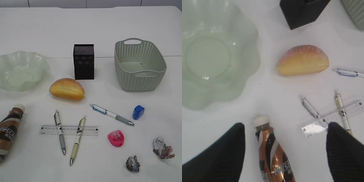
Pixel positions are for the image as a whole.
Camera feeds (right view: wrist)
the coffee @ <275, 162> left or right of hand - Left
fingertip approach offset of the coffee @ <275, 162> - 17.3 centimetres
